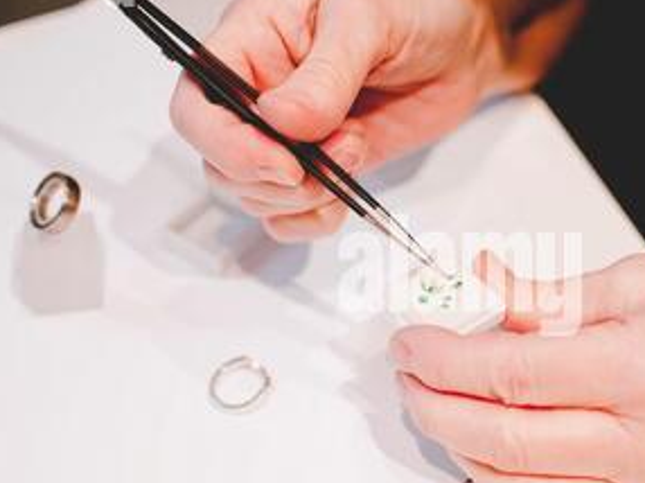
| viewer distance to the small white cube located at [447, 303] | 45.5 centimetres |
| Euclidean distance the silver ring located at [240, 371] to the small white cube located at [447, 303] | 7.3 centimetres |
| width of the silver ring located at [240, 371] | 2.1 centimetres |
| the small white cube located at [447, 303] length | 3.7 centimetres |
| camera depth of the silver ring located at [240, 371] | 46.1 centimetres |
